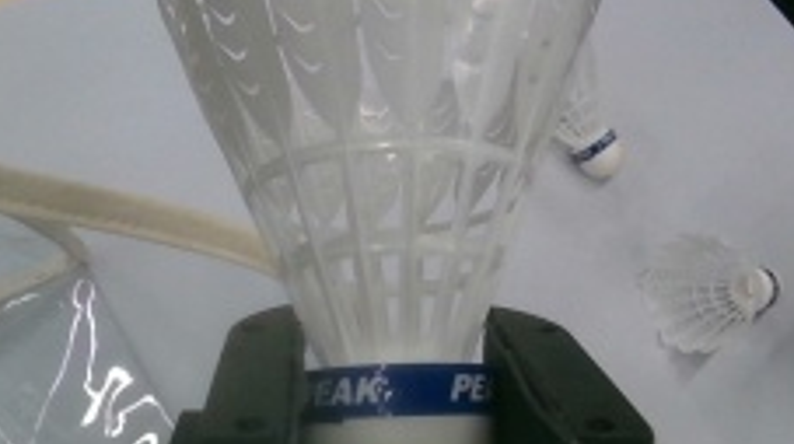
Query: i wonder if the white shuttlecock at [708, 288] is wider than 9cm
Answer yes or no.
Result: No.
Query: How far away does the white shuttlecock at [708, 288] sit from the point where this was shot (cm)? Just the number.
Result: 44
